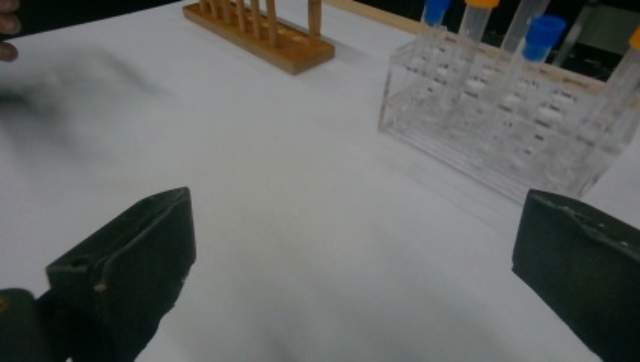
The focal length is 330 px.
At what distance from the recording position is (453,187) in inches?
9.89

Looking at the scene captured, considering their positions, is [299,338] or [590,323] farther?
[299,338]

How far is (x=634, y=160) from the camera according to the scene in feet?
0.915

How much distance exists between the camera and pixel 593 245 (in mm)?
65

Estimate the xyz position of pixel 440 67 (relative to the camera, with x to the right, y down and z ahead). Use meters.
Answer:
(0.090, -0.084, 0.243)

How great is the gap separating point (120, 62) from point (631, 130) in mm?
464

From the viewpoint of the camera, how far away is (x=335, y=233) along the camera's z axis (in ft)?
0.720

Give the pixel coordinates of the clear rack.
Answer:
(513, 128)

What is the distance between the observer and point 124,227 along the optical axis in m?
0.066

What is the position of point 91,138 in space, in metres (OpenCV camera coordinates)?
(-0.198, -0.037, 0.282)

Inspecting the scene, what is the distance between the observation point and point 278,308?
18.3 centimetres

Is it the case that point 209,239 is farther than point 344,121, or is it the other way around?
point 344,121

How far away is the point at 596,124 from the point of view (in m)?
0.193

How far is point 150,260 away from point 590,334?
0.300ft

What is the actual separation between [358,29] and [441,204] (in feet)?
1.069

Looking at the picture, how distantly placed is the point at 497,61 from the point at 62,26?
55.4cm

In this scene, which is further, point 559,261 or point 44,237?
point 44,237

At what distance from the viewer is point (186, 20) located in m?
0.473
